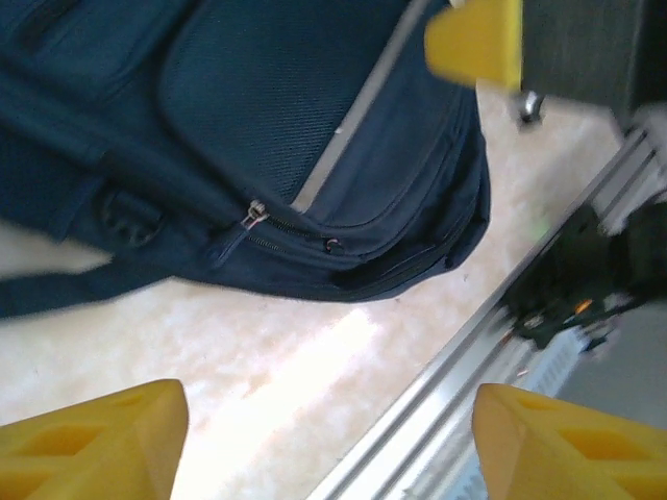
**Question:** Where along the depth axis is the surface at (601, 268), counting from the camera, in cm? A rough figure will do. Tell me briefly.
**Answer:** From where the picture was taken, the surface at (601, 268) is about 37 cm away.

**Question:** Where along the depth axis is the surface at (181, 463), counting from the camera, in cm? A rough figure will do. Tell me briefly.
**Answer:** From where the picture was taken, the surface at (181, 463) is about 25 cm away.

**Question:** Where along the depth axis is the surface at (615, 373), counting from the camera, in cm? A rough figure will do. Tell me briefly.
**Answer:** From where the picture was taken, the surface at (615, 373) is about 47 cm away.

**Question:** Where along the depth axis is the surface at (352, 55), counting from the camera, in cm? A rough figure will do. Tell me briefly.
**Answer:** From where the picture was taken, the surface at (352, 55) is about 27 cm away.

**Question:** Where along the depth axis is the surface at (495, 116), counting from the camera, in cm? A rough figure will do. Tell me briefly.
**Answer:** From where the picture was taken, the surface at (495, 116) is about 44 cm away.

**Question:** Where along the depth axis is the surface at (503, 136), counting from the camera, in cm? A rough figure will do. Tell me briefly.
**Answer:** From where the picture was taken, the surface at (503, 136) is about 44 cm away.

